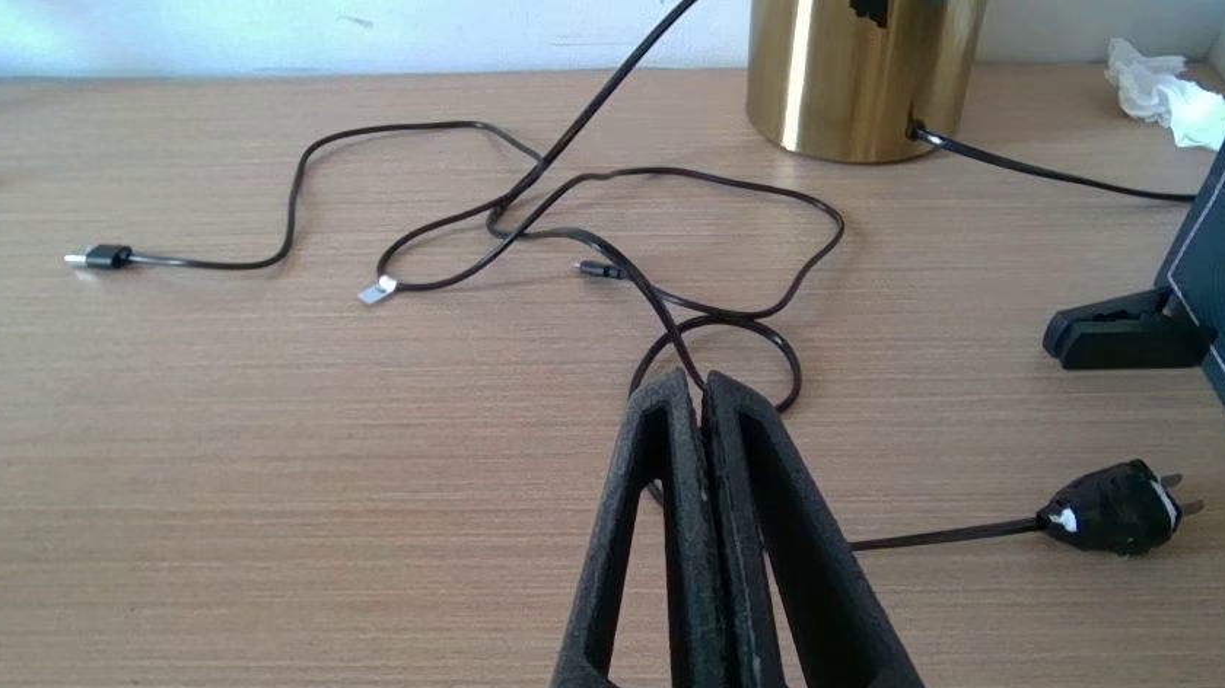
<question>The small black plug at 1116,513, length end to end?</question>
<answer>4.6 cm</answer>
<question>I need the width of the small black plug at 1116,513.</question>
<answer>3.2 cm</answer>
